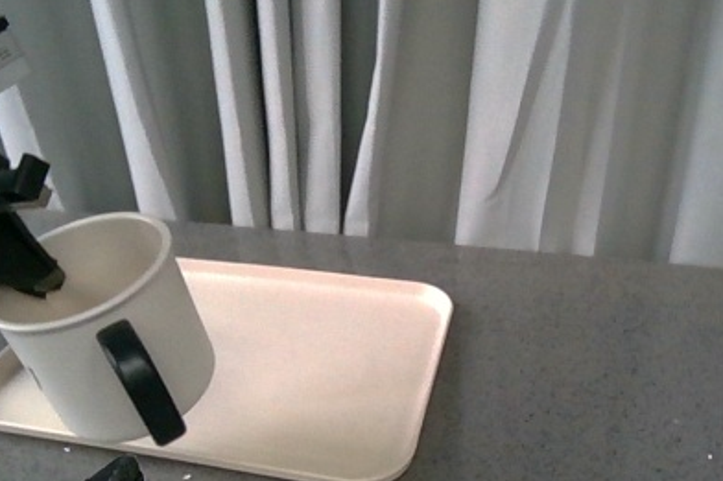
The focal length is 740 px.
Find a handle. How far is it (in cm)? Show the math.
Position in the image: (144, 382)
Opposite edges: (110, 324), (174, 438)
Apparent size = sqrt((174 - 110)**2 + (438 - 324)**2) = 131 px
Physical size ~ 6.5 cm
Distance from the camera = focal length * physical size / apparent size = 740 * 6.5 / 131 = 36.7 cm
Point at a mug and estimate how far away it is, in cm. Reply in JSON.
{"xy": [104, 327], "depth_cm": 34.0}
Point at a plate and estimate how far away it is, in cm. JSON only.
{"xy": [332, 389], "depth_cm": 49.8}
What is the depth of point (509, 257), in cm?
66.1
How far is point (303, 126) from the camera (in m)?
0.65
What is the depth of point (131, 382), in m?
0.34
